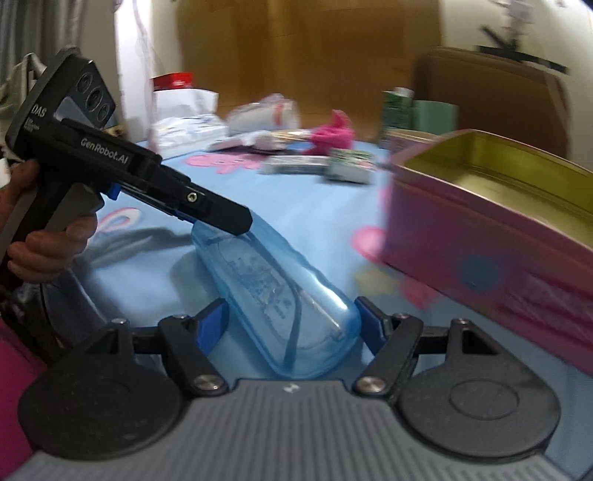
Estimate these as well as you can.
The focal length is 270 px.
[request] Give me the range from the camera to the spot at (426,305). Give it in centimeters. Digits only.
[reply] 15.3
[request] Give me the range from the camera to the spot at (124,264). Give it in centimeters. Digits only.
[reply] 20.2
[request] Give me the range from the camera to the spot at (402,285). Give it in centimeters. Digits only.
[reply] 17.1
